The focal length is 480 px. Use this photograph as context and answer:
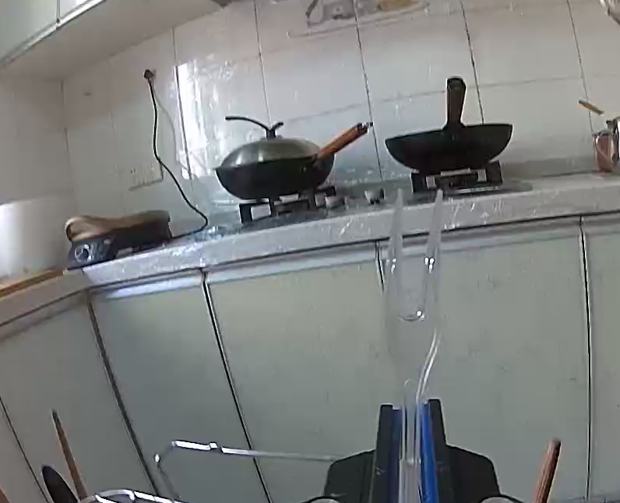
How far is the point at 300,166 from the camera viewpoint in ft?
3.817

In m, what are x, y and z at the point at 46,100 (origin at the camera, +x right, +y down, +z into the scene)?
(-1.112, -0.629, 1.699)

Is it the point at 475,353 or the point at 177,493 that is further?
the point at 177,493

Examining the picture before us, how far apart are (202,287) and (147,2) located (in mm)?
947

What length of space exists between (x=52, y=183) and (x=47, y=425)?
3.646 feet

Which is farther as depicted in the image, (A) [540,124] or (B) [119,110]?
(B) [119,110]

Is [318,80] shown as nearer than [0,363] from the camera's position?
No

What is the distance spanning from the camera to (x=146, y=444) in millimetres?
1214

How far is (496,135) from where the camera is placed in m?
1.011

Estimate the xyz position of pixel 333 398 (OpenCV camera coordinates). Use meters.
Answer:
(0.046, 0.314, 1.001)

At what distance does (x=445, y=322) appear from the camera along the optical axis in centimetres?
89.7

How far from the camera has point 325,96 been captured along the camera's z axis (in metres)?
1.457

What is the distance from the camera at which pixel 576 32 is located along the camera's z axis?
117.8 cm

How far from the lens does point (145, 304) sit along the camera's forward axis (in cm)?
110.9

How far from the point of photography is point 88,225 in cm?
116.5

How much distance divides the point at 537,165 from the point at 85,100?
5.586 feet

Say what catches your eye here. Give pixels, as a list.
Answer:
- clear plastic fork (413, 279)

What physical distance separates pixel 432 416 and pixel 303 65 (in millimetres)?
1499
